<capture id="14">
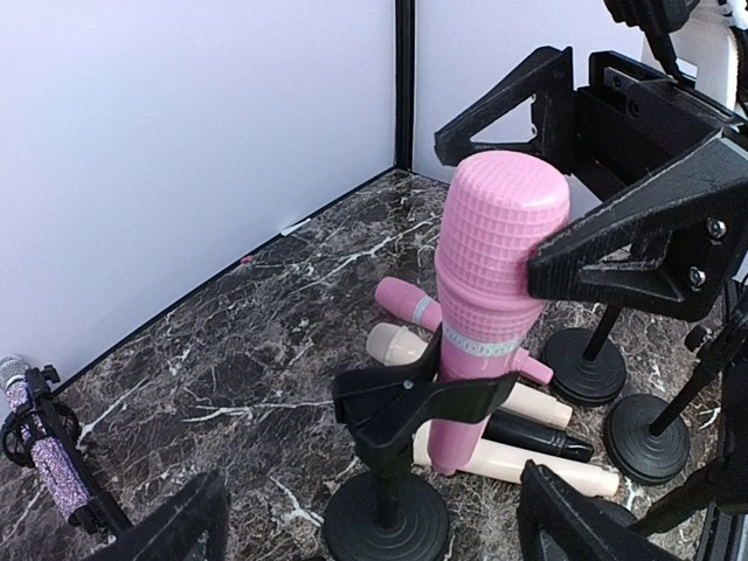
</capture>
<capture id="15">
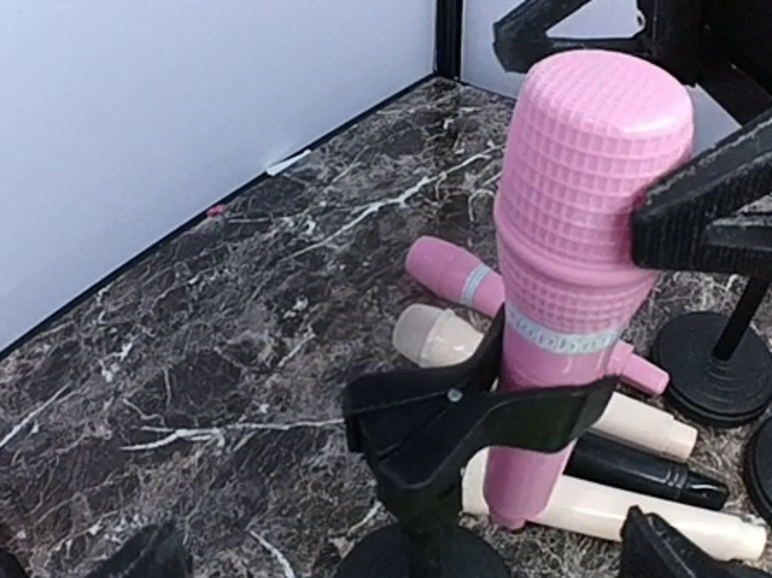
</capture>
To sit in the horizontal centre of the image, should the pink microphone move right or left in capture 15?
Left

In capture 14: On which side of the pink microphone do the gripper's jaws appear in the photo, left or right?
Left

